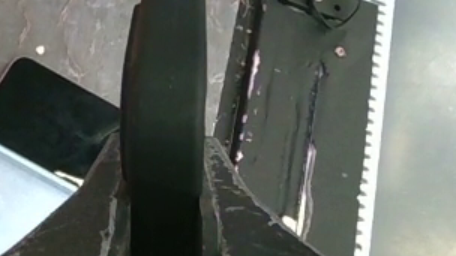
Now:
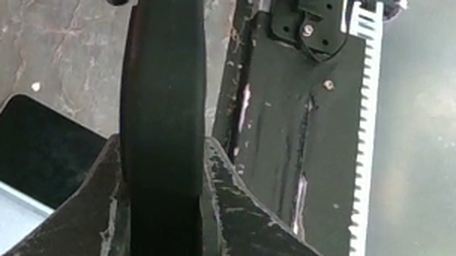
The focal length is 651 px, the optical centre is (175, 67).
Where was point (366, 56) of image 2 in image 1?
[378, 22]
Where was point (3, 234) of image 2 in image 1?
[7, 201]
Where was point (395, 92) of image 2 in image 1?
[406, 59]
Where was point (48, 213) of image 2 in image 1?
[54, 180]
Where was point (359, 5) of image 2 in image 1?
out of view
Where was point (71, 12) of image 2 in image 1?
out of view
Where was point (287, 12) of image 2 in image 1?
out of view
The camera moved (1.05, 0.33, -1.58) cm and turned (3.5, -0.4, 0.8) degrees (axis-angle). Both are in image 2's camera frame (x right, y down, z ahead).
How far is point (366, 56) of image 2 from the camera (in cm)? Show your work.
In image 1: (378, 22)
Lens distortion: small
Without the rotation = (378, 22) rotated by (-3.5, 0.4, -0.8) degrees = (382, 59)
Disparity in x = 382 − 366 = 16 px
Pixels from centre = 382 − 175 = 207 px
Depth = (focal length × move right − pixels from centre × move ahead) / disparity = (651 × 1.05 − 207 × (-1.58)) / 16 = (683.55 − (-327.06)) / 16 = 1010.61 / 16 = 63.2 cm
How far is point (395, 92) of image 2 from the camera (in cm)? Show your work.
In image 1: (406, 59)
Lens distortion: small
Without the rotation = (406, 59) rotated by (-3.5, 0.4, -0.8) degrees = (412, 96)
Disparity in x = 412 − 395 = 17 px
Pixels from centre = 412 − 175 = 237 px
Depth = (focal length × move right − pixels from centre × move ahead) / disparity = (651 × 1.05 − 237 × (-1.58)) / 17 = (683.55 − (-374.46)) / 17 = 1058.01 / 17 = 62.2 cm
